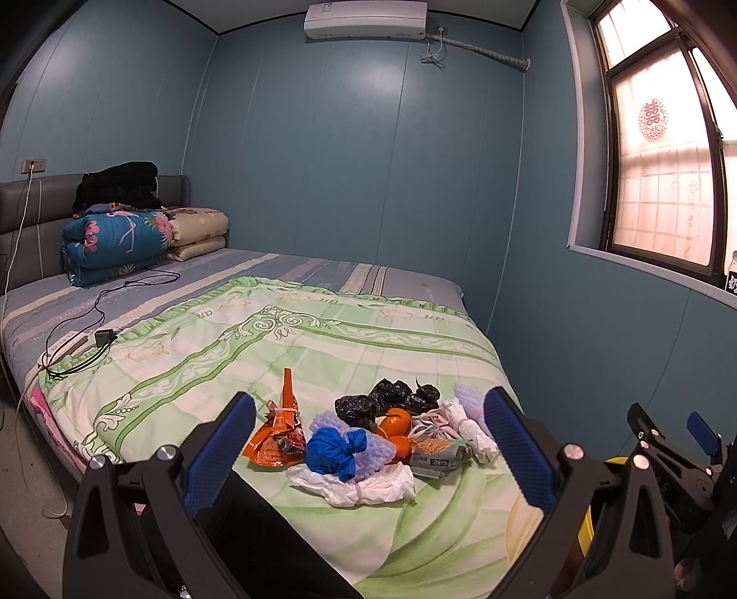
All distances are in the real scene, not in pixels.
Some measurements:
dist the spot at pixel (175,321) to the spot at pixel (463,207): 171.0 centimetres
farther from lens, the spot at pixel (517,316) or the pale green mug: not in frame
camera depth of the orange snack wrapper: 31.6 centimetres
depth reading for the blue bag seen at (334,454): 28.8 centimetres
